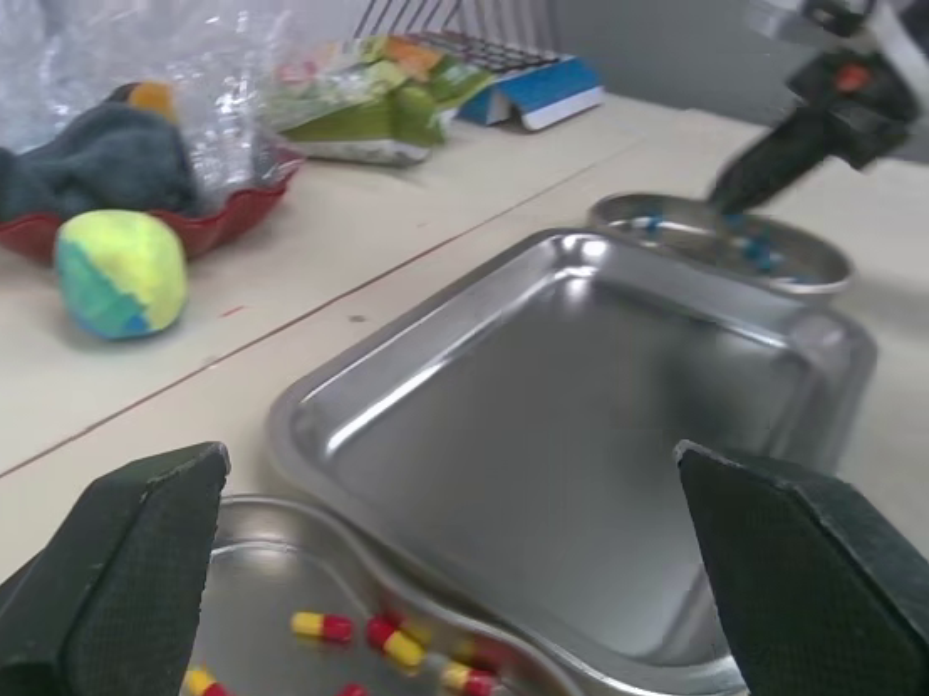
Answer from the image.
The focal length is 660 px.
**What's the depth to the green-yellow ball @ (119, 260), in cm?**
Approx. 32.4 cm

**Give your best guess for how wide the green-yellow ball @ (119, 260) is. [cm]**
Approx. 6.1 cm

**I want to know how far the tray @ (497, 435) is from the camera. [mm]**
Approx. 317 mm

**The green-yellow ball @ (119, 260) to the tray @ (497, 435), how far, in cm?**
Approx. 20.4 cm

